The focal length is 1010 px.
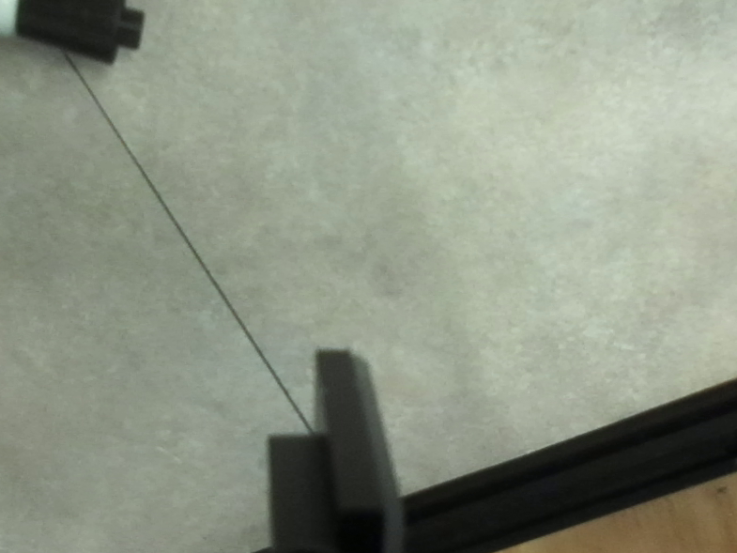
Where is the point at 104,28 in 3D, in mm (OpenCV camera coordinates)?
(-60, -56, 229)

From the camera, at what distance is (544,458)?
1.075 ft

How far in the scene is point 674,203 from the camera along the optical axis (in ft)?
0.94

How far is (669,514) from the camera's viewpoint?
356mm

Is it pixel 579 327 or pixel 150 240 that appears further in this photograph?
pixel 579 327

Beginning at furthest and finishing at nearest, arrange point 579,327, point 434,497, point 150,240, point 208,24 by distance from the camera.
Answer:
point 434,497 > point 579,327 > point 150,240 > point 208,24

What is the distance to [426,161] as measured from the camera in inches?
10.67

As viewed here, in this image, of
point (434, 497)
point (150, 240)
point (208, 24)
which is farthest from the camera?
point (434, 497)

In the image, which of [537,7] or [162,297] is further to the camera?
[162,297]

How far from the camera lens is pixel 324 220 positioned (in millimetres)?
277

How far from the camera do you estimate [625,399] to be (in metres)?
0.32

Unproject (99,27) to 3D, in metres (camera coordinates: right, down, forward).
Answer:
(-0.061, -0.056, 0.229)

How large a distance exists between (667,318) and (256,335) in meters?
0.12

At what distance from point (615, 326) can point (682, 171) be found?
5.0cm

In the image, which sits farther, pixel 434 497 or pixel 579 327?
pixel 434 497

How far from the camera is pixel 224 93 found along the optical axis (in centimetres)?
25.6

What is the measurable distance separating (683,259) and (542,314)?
0.136ft

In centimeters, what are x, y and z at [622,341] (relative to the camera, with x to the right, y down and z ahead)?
(7.5, 2.0, 30.9)

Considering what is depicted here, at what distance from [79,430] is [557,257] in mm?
154

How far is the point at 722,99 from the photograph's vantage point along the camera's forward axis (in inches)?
10.63

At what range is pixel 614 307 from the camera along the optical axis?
302 millimetres

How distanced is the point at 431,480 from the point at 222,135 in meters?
0.14
